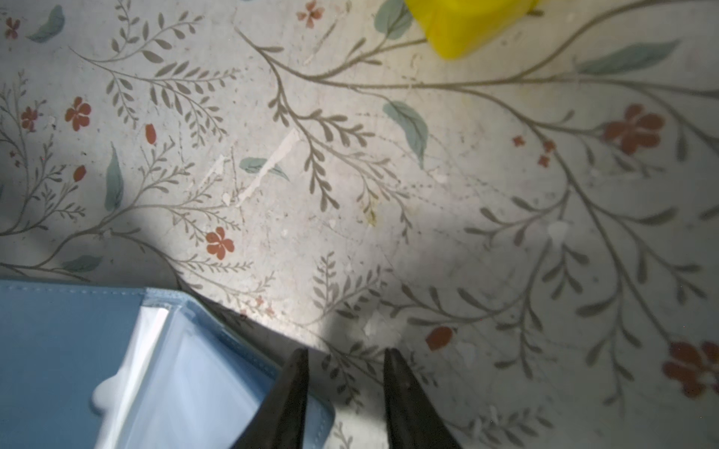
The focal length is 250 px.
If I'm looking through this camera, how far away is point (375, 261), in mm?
101 mm
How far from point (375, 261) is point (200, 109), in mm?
103 mm
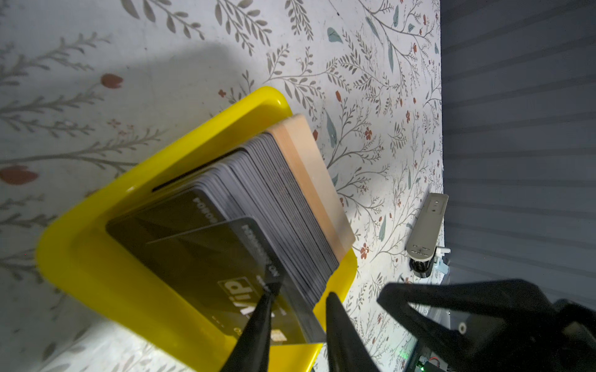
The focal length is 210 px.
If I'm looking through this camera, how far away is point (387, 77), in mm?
264 mm
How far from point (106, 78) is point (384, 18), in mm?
290 mm
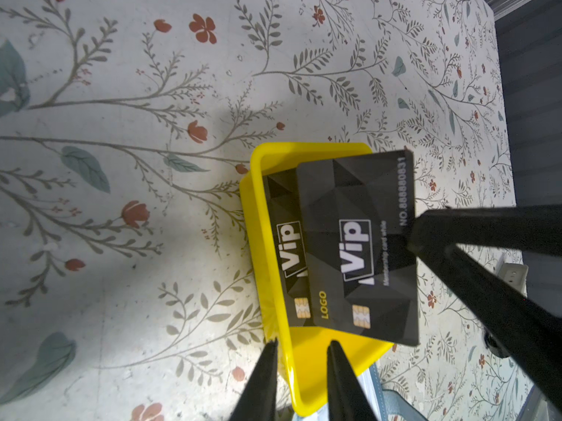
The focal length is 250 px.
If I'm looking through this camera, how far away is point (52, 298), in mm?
110 mm
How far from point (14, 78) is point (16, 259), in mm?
69 mm
